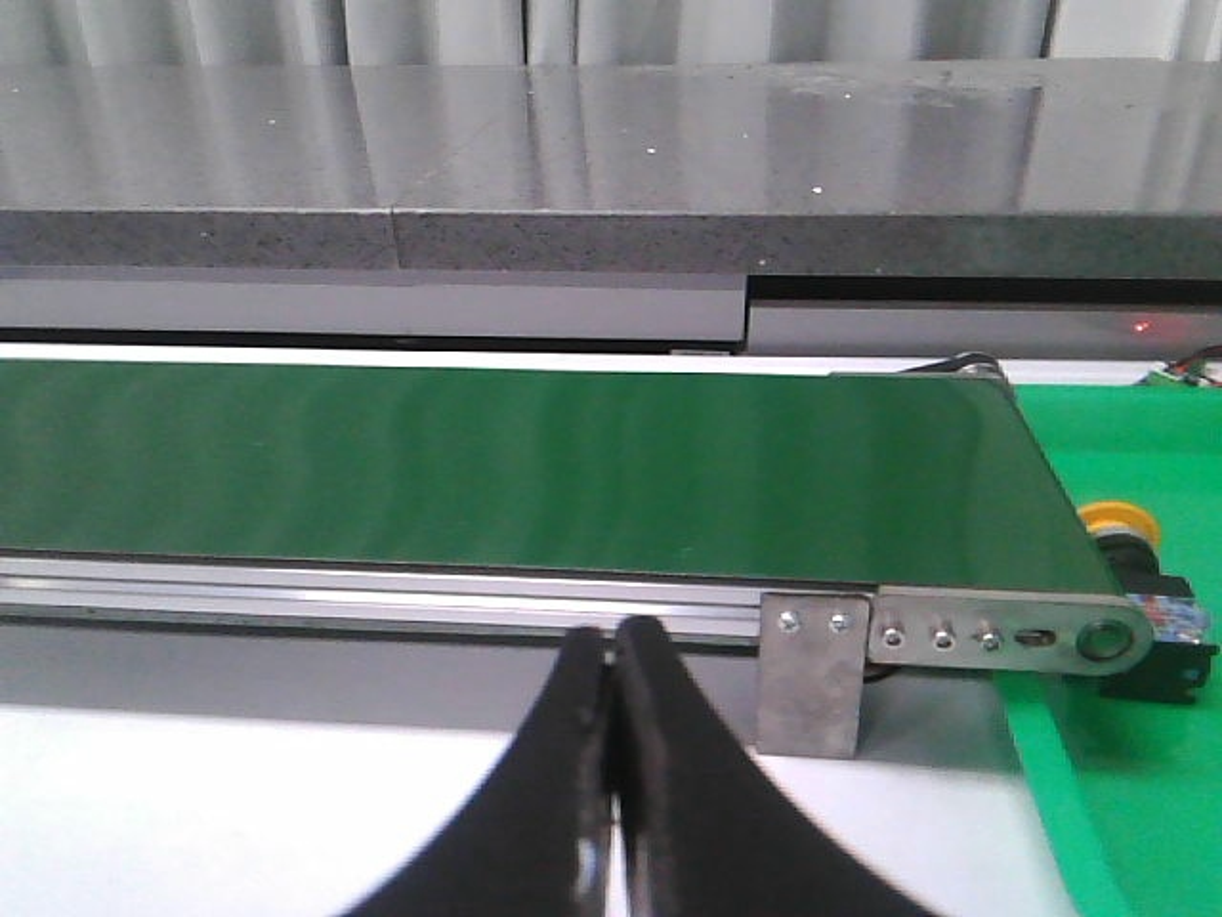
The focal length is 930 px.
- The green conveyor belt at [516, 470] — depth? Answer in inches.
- 14.0 in
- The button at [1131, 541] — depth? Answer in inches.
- 14.3 in
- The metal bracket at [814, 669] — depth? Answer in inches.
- 11.8 in
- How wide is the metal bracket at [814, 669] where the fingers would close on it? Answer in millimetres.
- 33 mm
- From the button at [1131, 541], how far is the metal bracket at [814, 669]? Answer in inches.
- 6.1 in
